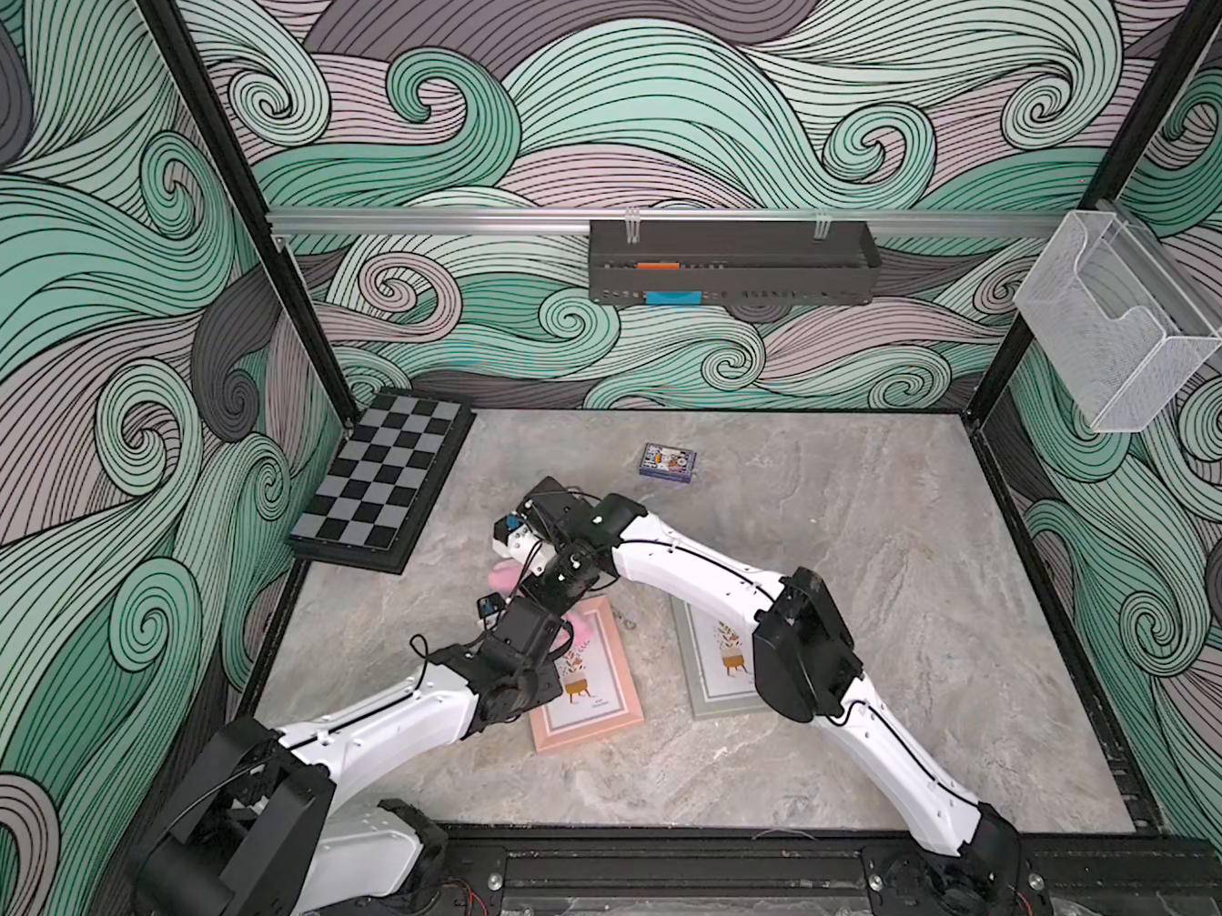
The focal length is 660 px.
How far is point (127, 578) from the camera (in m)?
0.731
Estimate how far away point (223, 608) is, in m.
0.903
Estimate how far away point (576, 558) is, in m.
0.716
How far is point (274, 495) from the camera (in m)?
1.034
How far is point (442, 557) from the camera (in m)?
1.039
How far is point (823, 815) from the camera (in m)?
0.801
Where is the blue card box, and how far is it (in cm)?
(659, 462), 114.0 cm
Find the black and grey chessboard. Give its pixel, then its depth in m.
(369, 510), 1.046 m
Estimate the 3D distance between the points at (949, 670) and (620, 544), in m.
0.547
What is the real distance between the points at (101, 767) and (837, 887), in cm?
81.3
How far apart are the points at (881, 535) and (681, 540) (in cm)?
52.4
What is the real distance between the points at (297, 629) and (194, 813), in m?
0.568
